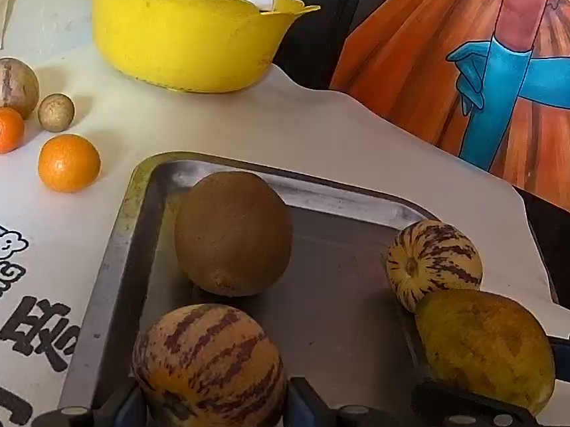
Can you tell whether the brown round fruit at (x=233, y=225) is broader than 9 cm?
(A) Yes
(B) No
B
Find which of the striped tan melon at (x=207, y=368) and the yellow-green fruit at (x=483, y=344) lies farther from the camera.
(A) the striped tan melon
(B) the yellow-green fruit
B
